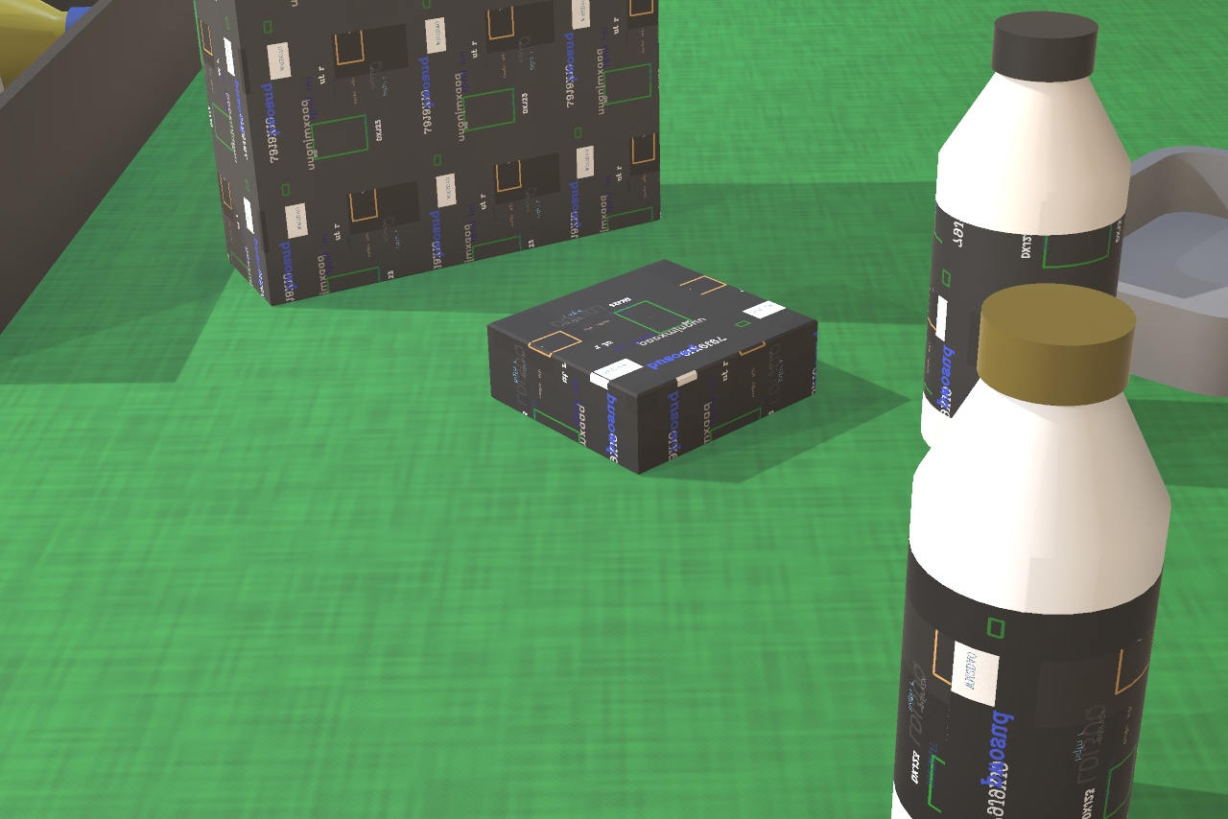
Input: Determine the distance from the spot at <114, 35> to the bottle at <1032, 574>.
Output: 0.603 meters.
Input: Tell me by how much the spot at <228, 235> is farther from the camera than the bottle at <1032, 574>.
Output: 0.372 meters.
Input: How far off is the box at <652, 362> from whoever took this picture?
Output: 0.579 meters.
